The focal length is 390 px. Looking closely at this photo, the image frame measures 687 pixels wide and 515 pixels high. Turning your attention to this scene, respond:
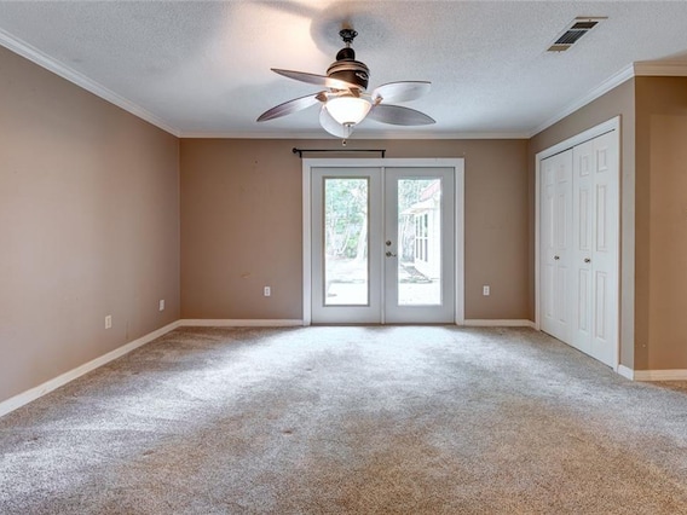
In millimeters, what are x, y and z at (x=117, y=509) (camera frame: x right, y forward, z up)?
(-903, 1569, -1011)

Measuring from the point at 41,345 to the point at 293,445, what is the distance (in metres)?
2.05

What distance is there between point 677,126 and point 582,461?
269 centimetres

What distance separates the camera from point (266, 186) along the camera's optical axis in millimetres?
4900

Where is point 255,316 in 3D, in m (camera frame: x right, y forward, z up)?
(-1.11, 4.95, -0.75)

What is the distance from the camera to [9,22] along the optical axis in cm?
234

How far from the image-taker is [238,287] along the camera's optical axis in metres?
4.94

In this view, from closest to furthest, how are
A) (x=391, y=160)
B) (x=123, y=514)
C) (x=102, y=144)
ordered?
(x=123, y=514)
(x=102, y=144)
(x=391, y=160)

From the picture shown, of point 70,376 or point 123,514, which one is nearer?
point 123,514

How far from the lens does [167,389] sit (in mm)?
2843

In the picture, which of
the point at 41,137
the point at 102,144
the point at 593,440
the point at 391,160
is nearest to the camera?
the point at 593,440

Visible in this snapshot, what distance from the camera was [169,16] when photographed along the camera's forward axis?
7.54 feet

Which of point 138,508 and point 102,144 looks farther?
point 102,144

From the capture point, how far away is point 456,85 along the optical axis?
10.9 ft

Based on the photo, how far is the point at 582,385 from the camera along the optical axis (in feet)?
9.52

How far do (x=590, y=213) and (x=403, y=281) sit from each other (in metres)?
2.17

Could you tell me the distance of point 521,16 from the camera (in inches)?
89.9

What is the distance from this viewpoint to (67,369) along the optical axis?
303cm

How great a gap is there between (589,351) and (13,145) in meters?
4.84

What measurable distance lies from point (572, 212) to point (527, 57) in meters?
1.78

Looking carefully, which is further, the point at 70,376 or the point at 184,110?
the point at 184,110

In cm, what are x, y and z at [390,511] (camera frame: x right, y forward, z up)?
(19, 155, -101)

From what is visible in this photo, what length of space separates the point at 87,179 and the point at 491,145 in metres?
4.37
